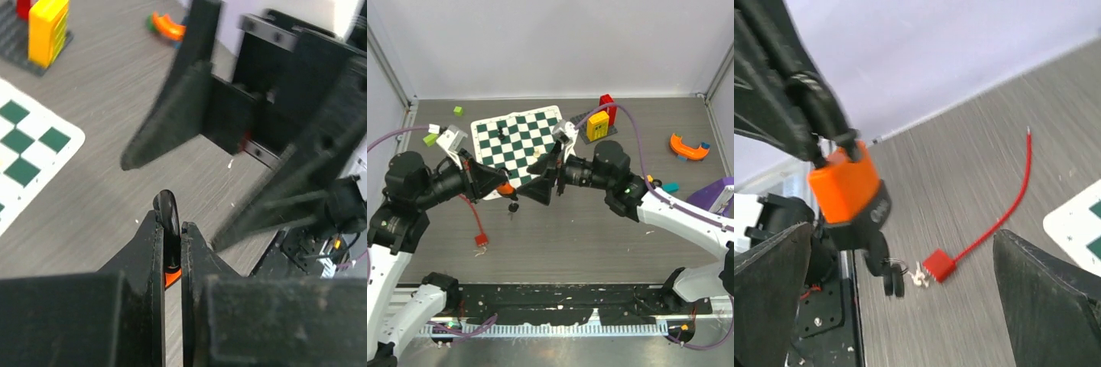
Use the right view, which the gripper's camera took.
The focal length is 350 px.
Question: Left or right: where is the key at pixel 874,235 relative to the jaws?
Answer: left

